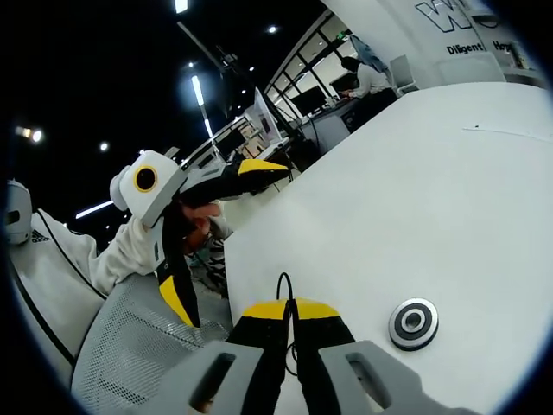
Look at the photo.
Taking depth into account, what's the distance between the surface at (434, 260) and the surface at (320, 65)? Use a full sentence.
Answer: In the real scene, the surface at (434, 260) and the surface at (320, 65) are separated by 4.504 m, point to point.
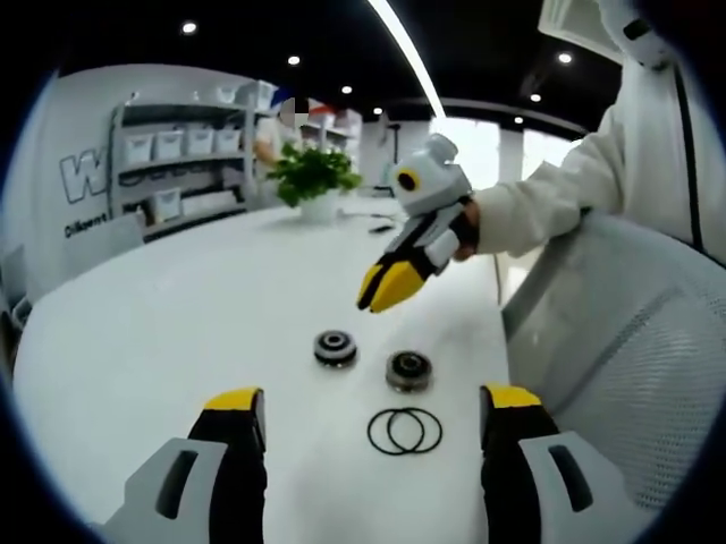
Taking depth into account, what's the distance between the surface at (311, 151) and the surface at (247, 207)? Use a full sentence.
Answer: In the real scene, the surface at (311, 151) and the surface at (247, 207) are separated by 1.789 m, point to point.
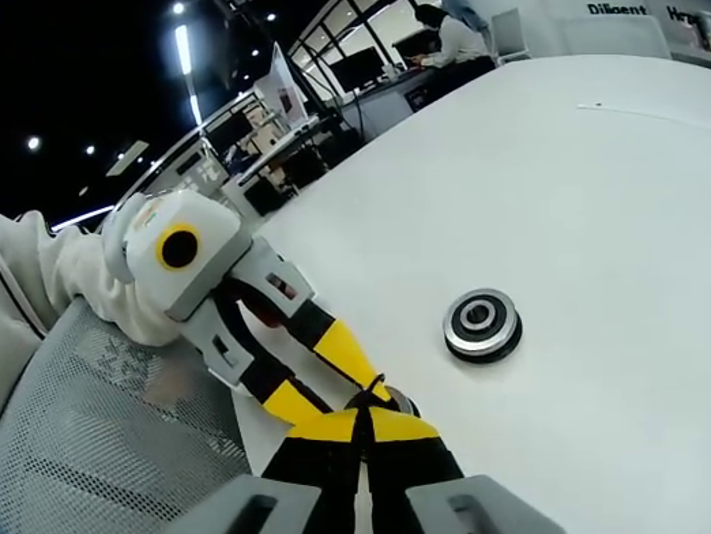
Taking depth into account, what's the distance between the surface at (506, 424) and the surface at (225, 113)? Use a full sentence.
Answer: In the real scene, the surface at (506, 424) and the surface at (225, 113) are separated by 6.422 m, point to point.
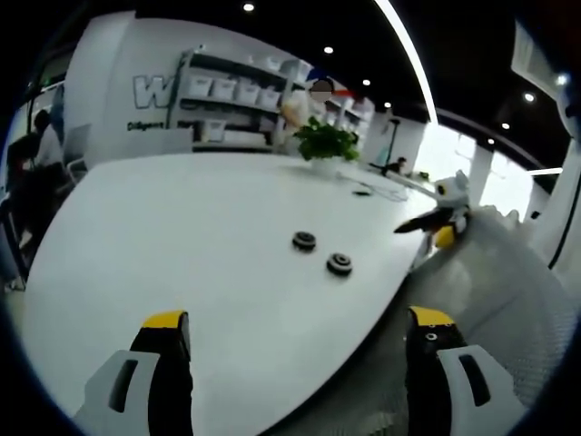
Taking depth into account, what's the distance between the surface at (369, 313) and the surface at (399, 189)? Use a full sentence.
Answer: In the real scene, the surface at (369, 313) and the surface at (399, 189) are separated by 1.445 m, point to point.
